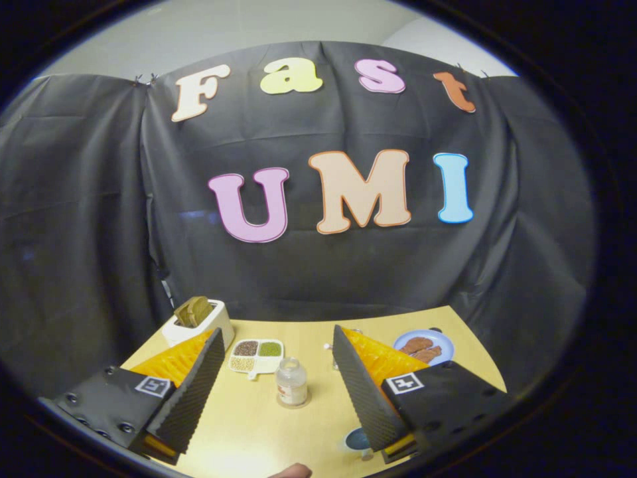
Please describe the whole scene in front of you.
A light wooden table stands before a black curtain decorated with colourful letters spelling 'Fast UMI'. On the table are a white toaster with bread, a divided white tray, a clear bottle, a small dark blue dish and a pale blue plate of brown food. Two black gripper fingers with orange parts reach in from the sides, and a bit of someone's finger shows at the bottom edge.

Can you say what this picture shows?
It shows a two-fingered gripper over a light wooden table with food items and containers, in front of a black curtain with colourful letters.

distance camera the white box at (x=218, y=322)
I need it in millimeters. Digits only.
500

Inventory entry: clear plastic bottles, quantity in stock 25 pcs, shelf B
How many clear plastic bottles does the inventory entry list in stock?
25 pcs

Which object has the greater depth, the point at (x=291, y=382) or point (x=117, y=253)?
point (x=117, y=253)

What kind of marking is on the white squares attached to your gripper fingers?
Black square marker patterns

